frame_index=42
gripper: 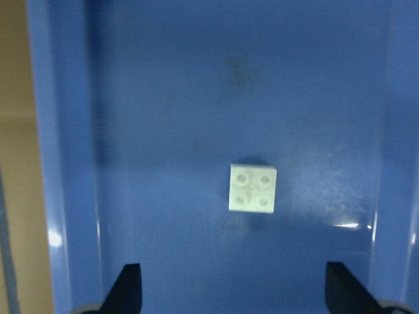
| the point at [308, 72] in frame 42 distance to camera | 226 mm |
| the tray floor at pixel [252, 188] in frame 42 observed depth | 219 mm |
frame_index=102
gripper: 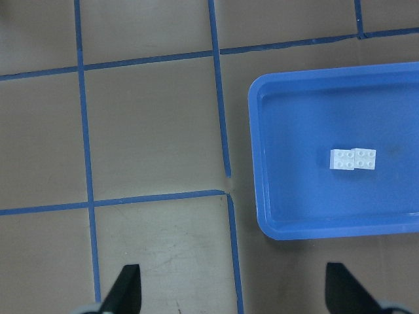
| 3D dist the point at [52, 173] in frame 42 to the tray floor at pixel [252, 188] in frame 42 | 139 mm |
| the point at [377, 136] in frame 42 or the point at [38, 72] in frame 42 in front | the point at [38, 72] in frame 42 |
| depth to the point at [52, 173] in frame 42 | 207 mm |
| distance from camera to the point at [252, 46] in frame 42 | 226 mm |
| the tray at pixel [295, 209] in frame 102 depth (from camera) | 506 mm |
